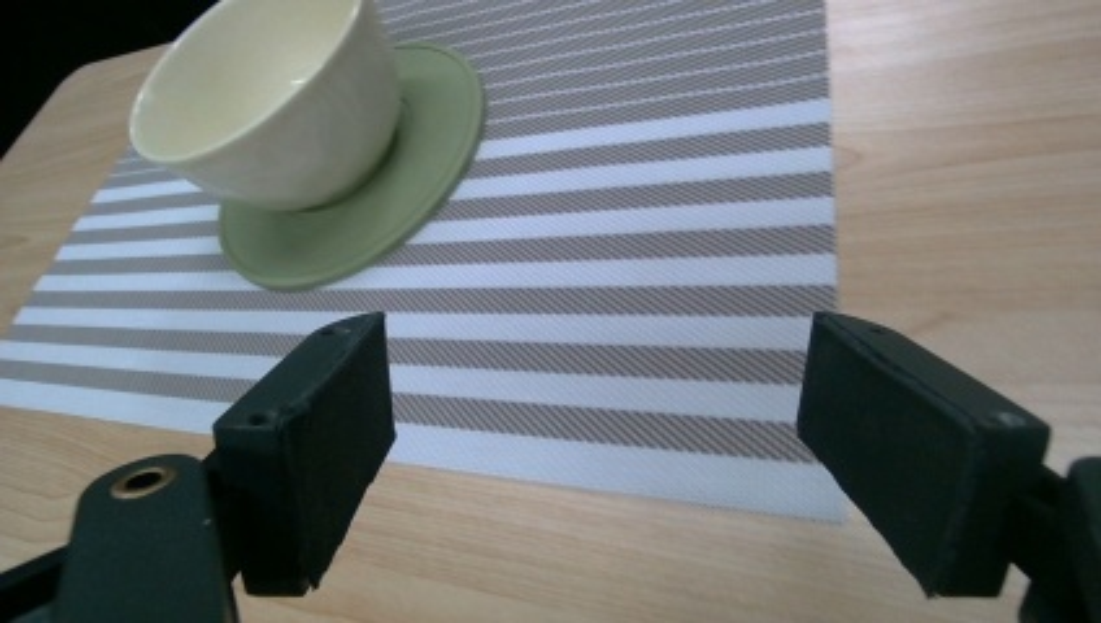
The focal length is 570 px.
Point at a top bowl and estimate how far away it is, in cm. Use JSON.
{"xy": [315, 112], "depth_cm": 21.8}
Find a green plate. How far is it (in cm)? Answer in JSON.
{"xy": [292, 250], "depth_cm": 27.0}
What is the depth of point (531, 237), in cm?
22.8
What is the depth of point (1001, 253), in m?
0.16
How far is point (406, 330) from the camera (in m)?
0.23
